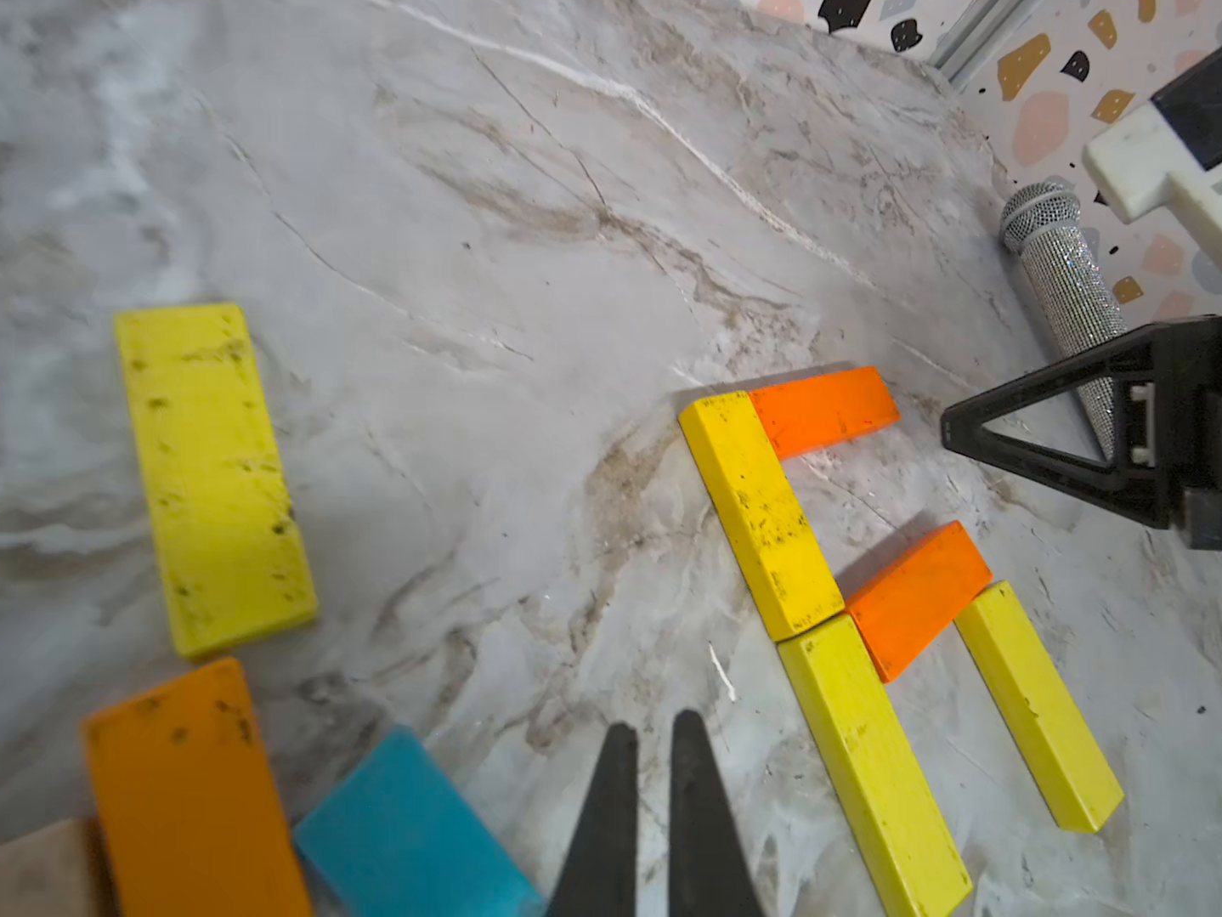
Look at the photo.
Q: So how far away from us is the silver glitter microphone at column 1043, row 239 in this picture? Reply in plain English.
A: The silver glitter microphone at column 1043, row 239 appears at a camera distance of 0.415 m.
